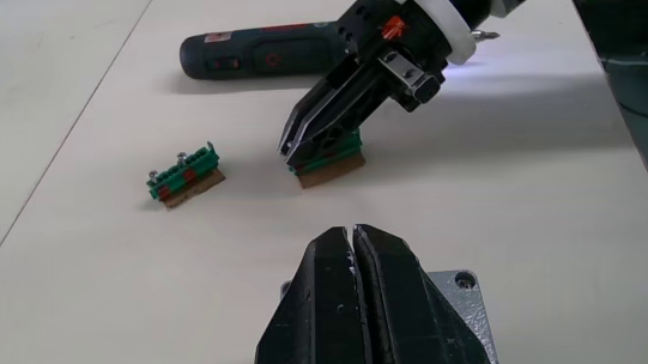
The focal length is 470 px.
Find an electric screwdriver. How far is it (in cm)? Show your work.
Pixel: (279, 50)
Endpoints: (260, 28), (264, 77)
Span in pixels = √((264 − 260)² + (77 − 28)²) = 49 px
True span ≈ 3.5 cm
Distance from the camera = focal length × true span / span in pixels = 470 × 3.5 / 49 = 33.6 cm
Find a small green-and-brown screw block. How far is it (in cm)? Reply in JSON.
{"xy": [326, 161], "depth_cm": 30.0}
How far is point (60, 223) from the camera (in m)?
0.310
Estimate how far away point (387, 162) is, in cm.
29.9
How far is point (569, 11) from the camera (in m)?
0.369
